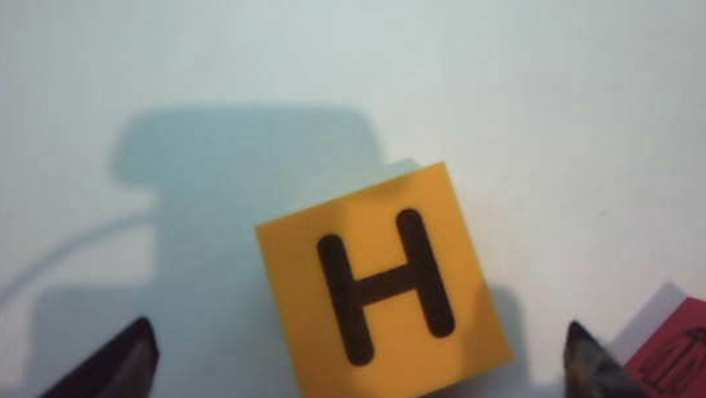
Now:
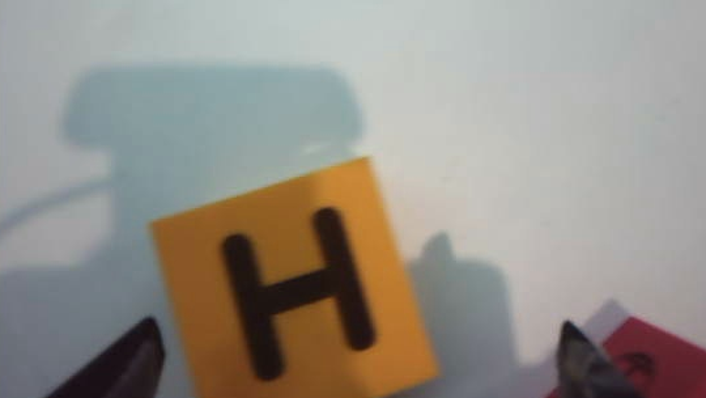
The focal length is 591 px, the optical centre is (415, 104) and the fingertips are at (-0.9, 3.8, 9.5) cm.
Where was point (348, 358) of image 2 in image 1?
[431, 344]
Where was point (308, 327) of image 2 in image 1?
[394, 317]
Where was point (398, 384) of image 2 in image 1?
[476, 366]
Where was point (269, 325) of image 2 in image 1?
[361, 316]
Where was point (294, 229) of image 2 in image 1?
[380, 229]
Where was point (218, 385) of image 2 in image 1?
[317, 372]
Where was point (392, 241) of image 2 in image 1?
[468, 237]
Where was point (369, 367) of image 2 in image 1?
[449, 352]
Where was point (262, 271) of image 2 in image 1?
[352, 268]
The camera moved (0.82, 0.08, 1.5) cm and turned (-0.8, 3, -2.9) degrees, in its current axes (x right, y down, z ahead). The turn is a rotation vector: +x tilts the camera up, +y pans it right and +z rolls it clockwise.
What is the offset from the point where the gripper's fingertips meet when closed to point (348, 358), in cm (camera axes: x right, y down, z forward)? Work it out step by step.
In image 1: (431, 344)
Lens distortion: small
With the camera's turn undone = (431, 344) rotated by (0.8, -3, 2.9) degrees = (388, 334)
Disparity in x = 388 - 348 = 40 px
Pixels from centre = 388 - 415 = -27 px
Depth = (focal length * move right - pixels from centre * move ahead) / disparity = (591 * 0.82 - (-27) * 1.5) / 40 = (484.62 - (-40.5)) / 40 = 525.12 / 40 = 13.1 cm
Right of the camera = (x - centre x) * depth / focal length = (348 - 415) * 13.1 / 591 = -1.5 cm
Down from the camera = (y - centre y) * depth / focal length = (358 - 104) * 13.1 / 591 = 5.6 cm
Offset = (right, down, depth) - fingertips = (-1.5, 5.6, 13.1) - (-0.9, 3.8, 9.5) = (-0.6, 1.8, 3.6) cm
Is that point where the fingertips would close? no
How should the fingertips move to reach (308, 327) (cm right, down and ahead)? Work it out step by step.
In image 1: (394, 317)
Lens distortion: small
With the camera's turn undone = (394, 317) rotated by (0.8, -3, 2.9) degrees = (353, 306)
Disparity in x = 353 - 308 = 45 px
Pixels from centre = 353 - 415 = -62 px
Depth = (focal length * move right - pixels from centre * move ahead) / disparity = (591 * 0.82 - (-62) * 1.5) / 45 = (484.62 - (-93)) / 45 = 577.62 / 45 = 12.8 cm
Right of the camera = (x - centre x) * depth / focal length = (308 - 415) * 12.8 / 591 = -2.3 cm
Down from the camera = (y - centre y) * depth / focal length = (327 - 104) * 12.8 / 591 = 4.8 cm
Offset = (right, down, depth) - fingertips = (-2.3, 4.8, 12.8) - (-0.9, 3.8, 9.5) = (-1.4, 1.0, 3.3) cm
Is that point where the fingertips would close? no
